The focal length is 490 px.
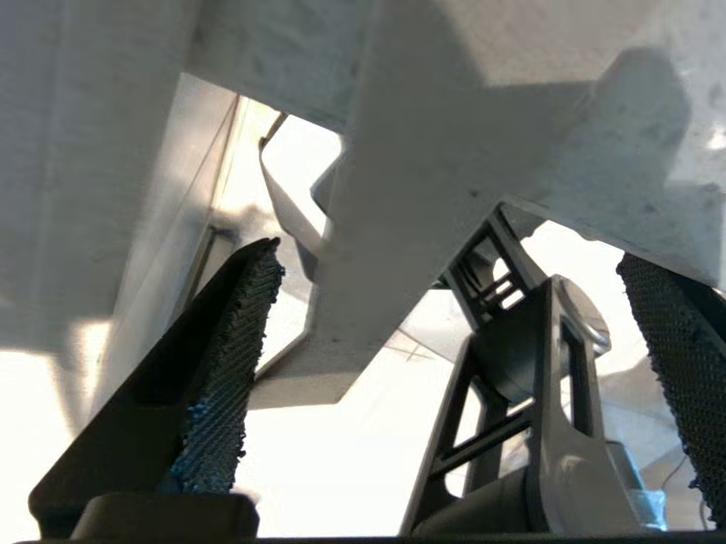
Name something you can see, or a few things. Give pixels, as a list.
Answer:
- pale speckled slab (411,174)

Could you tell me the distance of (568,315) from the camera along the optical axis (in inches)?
20.28

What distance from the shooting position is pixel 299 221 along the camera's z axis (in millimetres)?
785

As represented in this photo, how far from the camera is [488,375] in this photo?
575 millimetres

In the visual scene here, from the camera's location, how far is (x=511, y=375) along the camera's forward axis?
0.561m

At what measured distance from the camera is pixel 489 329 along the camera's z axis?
59.1 centimetres

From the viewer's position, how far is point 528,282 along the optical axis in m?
0.577

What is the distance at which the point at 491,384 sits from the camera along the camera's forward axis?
0.573 metres

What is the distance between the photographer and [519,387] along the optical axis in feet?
1.845
